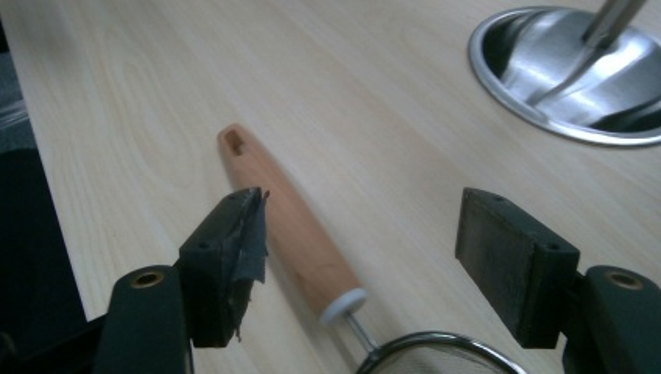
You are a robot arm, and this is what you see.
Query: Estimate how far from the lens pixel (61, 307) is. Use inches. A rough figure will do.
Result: Around 7 inches.
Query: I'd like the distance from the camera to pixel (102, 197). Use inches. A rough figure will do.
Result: Around 7 inches.
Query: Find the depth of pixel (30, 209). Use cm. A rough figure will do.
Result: Around 20 centimeters.
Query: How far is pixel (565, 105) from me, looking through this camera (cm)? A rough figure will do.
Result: Around 21 centimeters.
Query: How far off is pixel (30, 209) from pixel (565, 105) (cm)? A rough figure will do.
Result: Around 33 centimeters.
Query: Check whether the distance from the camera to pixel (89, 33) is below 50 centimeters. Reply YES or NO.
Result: YES.
